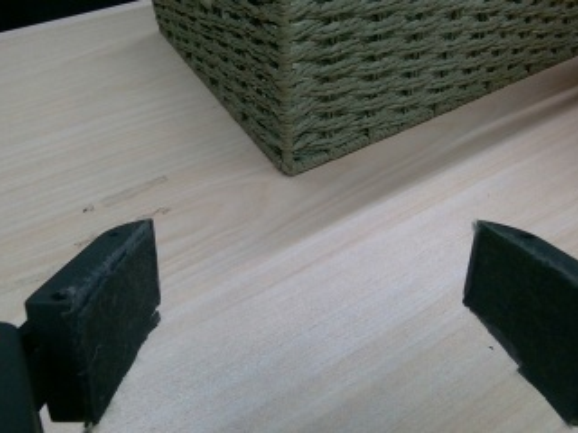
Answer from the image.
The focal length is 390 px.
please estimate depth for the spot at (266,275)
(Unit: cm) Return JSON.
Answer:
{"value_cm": 19.1}
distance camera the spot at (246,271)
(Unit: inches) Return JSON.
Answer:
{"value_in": 7.6}
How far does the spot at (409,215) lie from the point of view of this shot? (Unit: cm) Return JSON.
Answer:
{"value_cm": 21.3}
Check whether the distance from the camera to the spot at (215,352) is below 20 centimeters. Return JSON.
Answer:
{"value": true}
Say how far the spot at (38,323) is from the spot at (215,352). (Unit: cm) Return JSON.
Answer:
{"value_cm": 11.0}
